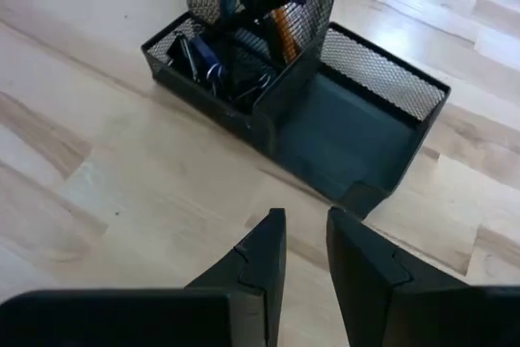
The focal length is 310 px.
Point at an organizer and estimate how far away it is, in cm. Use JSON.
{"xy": [338, 120], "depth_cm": 26.2}
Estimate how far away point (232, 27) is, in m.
0.241
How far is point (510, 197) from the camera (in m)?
0.248
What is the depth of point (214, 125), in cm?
25.2
